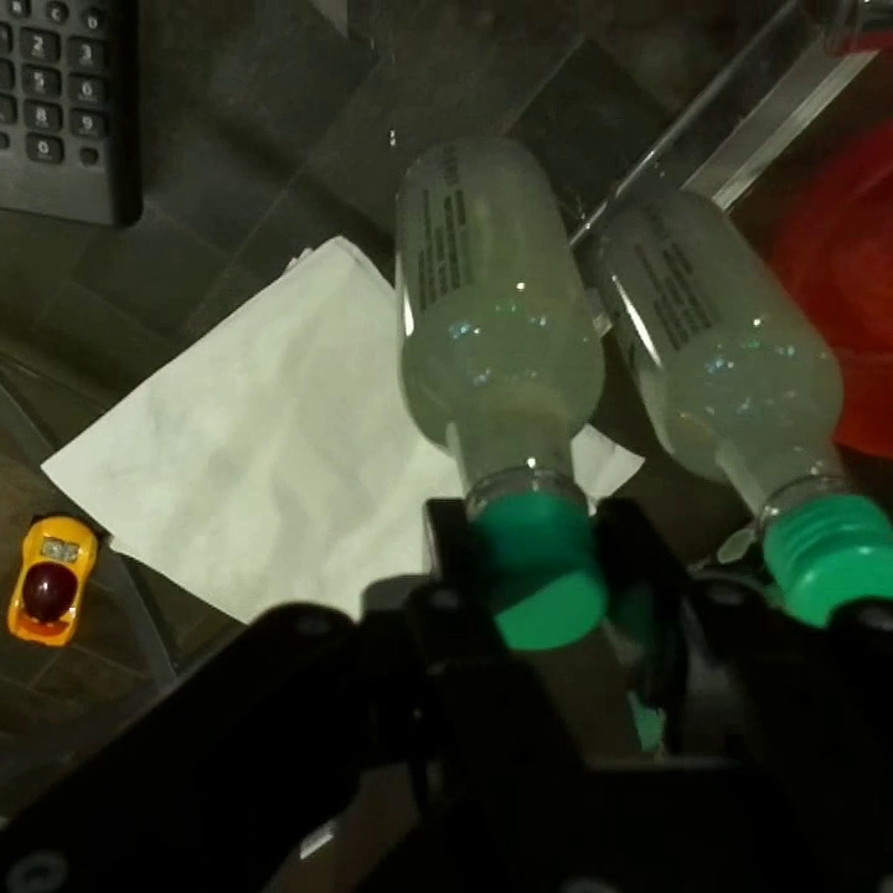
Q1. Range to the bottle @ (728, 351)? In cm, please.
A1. Roughly 22.6 cm.

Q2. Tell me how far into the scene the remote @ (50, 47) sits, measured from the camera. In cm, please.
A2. Roughly 24.8 cm.

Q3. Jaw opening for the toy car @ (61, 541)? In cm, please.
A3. It's about 2.7 cm across.

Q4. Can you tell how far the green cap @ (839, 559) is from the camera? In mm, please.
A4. About 188 mm.

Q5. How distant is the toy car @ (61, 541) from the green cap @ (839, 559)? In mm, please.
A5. Around 293 mm.

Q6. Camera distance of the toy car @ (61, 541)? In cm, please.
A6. Close to 37.5 cm.

